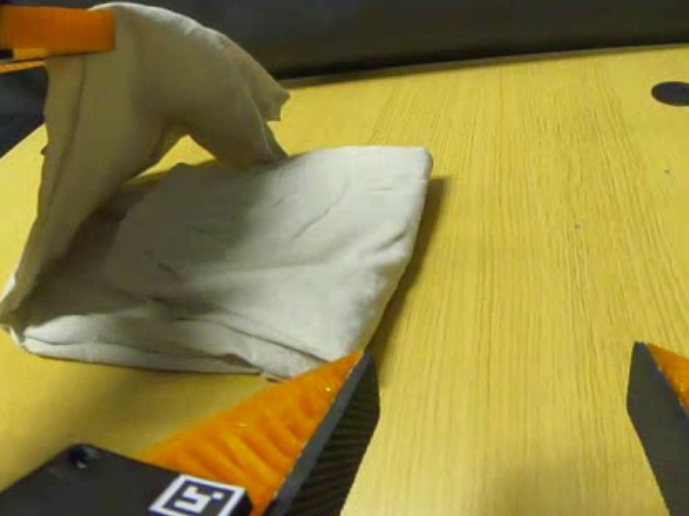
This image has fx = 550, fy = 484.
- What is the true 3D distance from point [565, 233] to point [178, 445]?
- around 0.309 m
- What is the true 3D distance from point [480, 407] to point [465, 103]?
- around 0.375 m
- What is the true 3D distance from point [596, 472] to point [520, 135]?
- around 0.342 m
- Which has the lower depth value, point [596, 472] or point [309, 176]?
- point [596, 472]
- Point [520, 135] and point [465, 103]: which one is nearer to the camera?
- point [520, 135]
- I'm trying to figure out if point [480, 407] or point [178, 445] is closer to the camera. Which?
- point [178, 445]
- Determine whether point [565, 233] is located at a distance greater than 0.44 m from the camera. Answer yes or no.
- no
